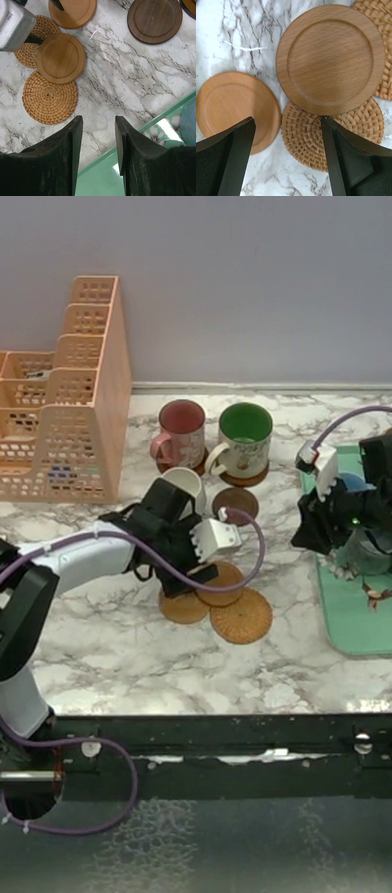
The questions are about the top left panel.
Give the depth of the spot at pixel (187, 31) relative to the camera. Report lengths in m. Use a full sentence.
The z-distance from the camera to the spot at pixel (187, 31) is 0.26 m.
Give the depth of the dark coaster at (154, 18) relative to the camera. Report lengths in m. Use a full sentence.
The z-distance from the camera to the dark coaster at (154, 18) is 0.26 m.
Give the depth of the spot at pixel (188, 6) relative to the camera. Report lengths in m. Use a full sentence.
The z-distance from the camera to the spot at pixel (188, 6) is 0.25 m.
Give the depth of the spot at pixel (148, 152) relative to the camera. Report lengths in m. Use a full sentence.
The z-distance from the camera to the spot at pixel (148, 152) is 0.07 m.
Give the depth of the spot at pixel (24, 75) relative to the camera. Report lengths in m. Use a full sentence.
The z-distance from the camera to the spot at pixel (24, 75) is 0.31 m.
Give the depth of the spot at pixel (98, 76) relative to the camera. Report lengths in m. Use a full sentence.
The z-distance from the camera to the spot at pixel (98, 76) is 0.29 m.
